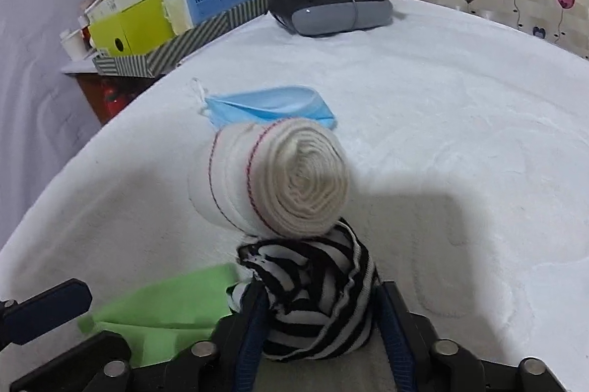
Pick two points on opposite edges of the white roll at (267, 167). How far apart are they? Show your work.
True span ≈ 4.0 cm
Opposite edges: (264, 122), (273, 237)
Apparent span = √((273 − 264)² + (237 − 122)²) = 115 px
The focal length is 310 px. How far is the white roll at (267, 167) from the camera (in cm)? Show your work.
Distance from the camera = focal length × true span / apparent span = 310 × 4.0 / 115 = 10.8 cm
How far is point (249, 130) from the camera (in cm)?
10.3
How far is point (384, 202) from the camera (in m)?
0.157
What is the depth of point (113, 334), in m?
0.090
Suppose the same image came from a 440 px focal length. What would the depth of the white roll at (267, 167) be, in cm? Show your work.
Distance from the camera = focal length × true span / apparent span = 440 × 4.0 / 115 = 15.3 cm
